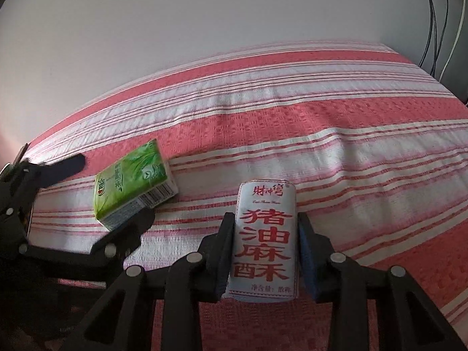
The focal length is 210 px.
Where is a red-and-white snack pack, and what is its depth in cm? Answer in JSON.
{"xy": [264, 257], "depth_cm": 9.3}
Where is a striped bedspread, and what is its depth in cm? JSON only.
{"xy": [395, 170], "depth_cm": 13.8}
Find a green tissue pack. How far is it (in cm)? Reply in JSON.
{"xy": [139, 181], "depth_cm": 12.7}
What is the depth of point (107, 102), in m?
0.304
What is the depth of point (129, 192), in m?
0.123
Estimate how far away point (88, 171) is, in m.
0.182
